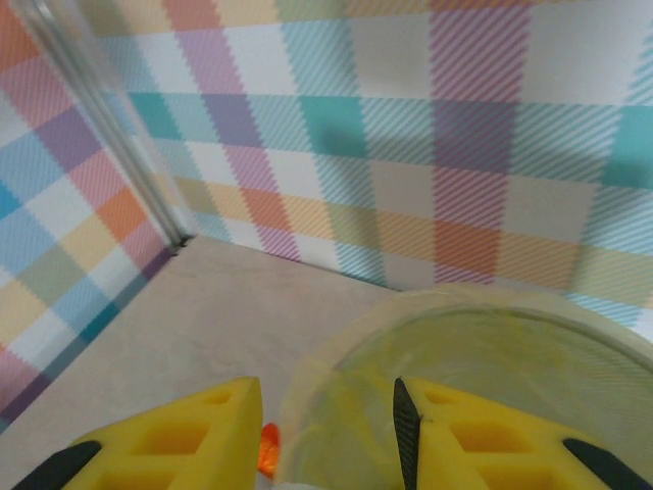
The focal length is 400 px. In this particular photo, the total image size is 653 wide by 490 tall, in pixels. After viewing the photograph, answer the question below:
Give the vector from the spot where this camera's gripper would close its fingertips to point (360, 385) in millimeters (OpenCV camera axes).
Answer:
(29, 74, 222)

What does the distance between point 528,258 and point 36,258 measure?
788 mm

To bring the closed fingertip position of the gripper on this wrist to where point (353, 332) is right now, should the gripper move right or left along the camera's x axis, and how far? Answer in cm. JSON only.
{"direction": "right", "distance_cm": 2.4}

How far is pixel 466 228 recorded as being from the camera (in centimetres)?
53.8

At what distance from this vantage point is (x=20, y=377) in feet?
2.332

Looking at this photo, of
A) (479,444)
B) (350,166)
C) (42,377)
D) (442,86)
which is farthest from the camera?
(42,377)

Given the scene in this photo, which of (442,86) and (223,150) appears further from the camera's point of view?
(223,150)

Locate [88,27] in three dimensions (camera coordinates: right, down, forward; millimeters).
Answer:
(-360, -338, 612)

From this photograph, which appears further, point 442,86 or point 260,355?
point 260,355

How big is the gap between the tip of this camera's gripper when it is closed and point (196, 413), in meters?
0.032

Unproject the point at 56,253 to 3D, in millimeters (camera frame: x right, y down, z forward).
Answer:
(-481, 13, 722)

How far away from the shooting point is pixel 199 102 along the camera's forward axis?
61.2 centimetres

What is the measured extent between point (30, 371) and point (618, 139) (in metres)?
0.943

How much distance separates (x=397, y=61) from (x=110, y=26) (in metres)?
0.444

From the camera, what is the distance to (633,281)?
0.474 m

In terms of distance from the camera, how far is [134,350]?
0.713m

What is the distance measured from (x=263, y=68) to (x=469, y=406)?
519mm

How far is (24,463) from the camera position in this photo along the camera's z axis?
60.0 cm

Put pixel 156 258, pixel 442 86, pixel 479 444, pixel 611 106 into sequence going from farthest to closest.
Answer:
pixel 156 258 > pixel 442 86 > pixel 611 106 > pixel 479 444

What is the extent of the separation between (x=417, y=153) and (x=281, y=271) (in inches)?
15.05

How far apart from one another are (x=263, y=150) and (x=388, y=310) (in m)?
0.387

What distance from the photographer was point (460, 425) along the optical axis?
0.069 metres

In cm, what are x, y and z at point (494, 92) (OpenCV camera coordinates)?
(17.4, -15.5, 40.1)

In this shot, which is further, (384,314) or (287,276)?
(287,276)

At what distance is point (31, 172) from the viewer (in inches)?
25.93

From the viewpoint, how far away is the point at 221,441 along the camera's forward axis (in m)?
0.063

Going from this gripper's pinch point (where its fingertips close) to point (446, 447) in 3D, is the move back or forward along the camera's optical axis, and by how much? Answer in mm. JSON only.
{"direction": "back", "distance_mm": 30}
